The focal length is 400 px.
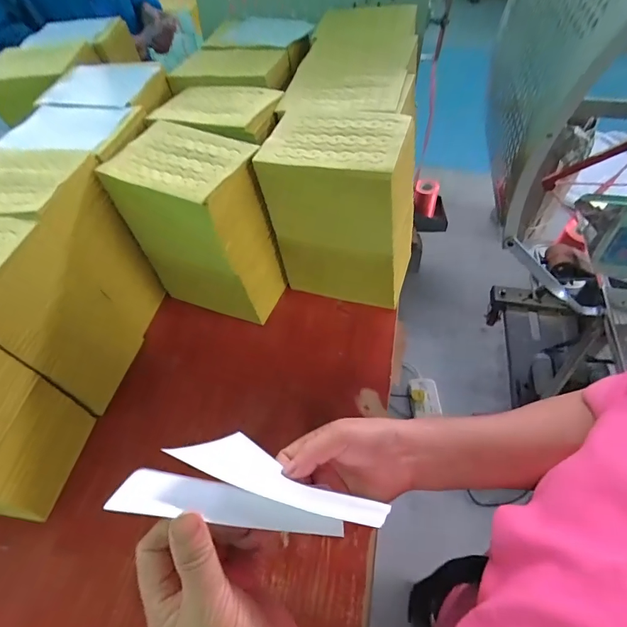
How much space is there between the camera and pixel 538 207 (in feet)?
5.739

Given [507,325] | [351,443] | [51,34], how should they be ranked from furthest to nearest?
[507,325], [51,34], [351,443]

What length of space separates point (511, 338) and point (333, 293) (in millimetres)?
987

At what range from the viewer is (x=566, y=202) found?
1807 mm

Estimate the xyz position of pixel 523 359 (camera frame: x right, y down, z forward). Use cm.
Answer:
(66.7, 14.7, 126.9)

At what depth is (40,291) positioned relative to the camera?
0.418 meters

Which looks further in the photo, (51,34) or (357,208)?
(51,34)

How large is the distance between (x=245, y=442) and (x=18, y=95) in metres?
0.672

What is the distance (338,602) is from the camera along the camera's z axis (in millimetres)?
376

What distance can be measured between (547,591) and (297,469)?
0.188 m

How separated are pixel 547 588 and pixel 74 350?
492mm

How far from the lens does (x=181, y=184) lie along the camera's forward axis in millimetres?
434

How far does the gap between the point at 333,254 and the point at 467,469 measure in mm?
308

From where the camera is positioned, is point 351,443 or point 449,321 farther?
point 449,321

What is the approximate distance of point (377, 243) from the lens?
1.660 ft

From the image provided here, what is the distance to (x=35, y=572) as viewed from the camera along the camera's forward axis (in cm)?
40.5

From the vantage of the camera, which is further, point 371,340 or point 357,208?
point 371,340

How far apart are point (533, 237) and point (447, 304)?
51.7 centimetres

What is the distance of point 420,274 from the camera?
1928 mm

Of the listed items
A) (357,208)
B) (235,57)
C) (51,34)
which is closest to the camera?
(357,208)

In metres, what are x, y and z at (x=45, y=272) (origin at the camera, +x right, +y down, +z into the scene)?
(-0.282, -0.043, 0.420)

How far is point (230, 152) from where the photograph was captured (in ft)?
1.514

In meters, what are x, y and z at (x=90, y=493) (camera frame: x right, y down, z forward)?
(-0.249, 0.200, 0.446)
